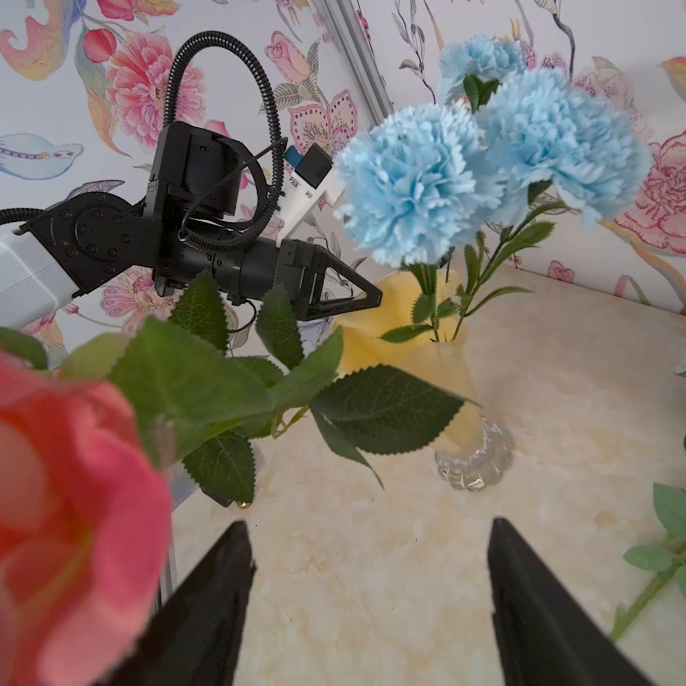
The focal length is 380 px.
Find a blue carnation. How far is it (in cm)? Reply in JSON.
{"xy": [413, 170], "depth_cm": 18.3}
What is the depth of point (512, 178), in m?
0.178
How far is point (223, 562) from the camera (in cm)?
8.2
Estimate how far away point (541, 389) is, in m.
0.488
